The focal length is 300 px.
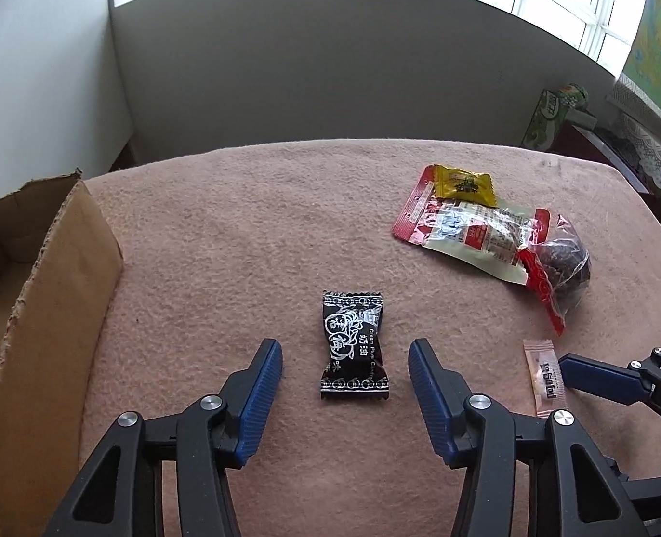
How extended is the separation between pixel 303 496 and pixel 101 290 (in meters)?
0.14

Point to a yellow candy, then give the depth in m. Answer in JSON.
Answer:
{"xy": [464, 184], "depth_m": 0.183}

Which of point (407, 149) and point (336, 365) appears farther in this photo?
point (407, 149)

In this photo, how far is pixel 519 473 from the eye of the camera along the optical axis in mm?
88

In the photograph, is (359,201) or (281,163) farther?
(281,163)

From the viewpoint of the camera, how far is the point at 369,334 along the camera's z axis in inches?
4.88

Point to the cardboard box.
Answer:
(61, 260)

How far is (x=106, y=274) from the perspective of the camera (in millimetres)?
128

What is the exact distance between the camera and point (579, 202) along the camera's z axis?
0.22 meters

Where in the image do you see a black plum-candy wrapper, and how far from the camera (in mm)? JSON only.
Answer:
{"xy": [352, 347], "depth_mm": 121}

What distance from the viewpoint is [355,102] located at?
0.60 m

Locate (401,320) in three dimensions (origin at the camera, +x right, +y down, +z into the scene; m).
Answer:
(0.034, 0.025, 0.137)

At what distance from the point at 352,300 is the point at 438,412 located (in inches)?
2.79

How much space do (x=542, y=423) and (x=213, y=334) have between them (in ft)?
0.44

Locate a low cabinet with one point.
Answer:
(601, 146)

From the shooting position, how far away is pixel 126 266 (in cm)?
14.7

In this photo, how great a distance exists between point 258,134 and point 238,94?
112 mm

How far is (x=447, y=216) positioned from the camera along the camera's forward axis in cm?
17.3

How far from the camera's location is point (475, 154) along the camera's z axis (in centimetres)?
23.9

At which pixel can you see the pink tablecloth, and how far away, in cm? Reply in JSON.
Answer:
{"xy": [256, 218], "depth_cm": 17.2}

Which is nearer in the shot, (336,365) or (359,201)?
(336,365)

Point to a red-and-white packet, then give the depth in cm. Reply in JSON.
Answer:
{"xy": [466, 233], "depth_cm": 16.1}

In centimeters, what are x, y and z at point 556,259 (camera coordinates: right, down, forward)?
(12.8, -0.5, 13.3)
